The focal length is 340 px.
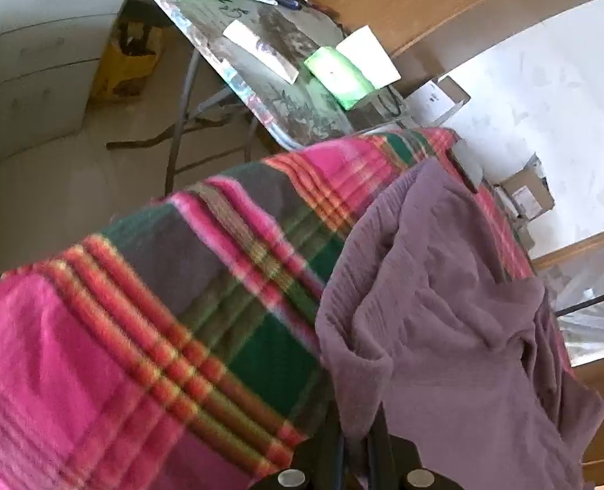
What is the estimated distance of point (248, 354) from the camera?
0.470ft

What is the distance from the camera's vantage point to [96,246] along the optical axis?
12.3cm

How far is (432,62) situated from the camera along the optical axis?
110.5 centimetres

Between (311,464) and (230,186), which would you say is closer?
(311,464)

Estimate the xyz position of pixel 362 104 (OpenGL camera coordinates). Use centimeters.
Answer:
(11.0, 28.9, -64.6)

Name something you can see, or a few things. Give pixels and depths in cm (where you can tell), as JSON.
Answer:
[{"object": "plaid bedspread", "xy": [137, 364], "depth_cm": 11.1}, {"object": "purple garment", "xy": [449, 331]}]

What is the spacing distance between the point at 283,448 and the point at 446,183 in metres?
0.289

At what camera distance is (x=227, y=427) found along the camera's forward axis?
0.395 ft

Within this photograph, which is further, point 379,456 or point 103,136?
point 103,136

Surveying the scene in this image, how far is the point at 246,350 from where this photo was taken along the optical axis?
14.4 centimetres

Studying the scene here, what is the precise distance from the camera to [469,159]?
0.520 meters

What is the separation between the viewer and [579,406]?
0.296 meters

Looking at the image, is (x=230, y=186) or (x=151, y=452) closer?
(x=151, y=452)

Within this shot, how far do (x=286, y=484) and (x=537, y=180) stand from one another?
58.24 inches

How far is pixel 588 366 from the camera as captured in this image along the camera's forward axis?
4.622 ft

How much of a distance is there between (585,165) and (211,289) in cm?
157.5

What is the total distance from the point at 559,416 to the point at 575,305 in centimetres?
167.1

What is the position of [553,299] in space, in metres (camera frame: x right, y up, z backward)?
(1.423, -0.243, -1.553)
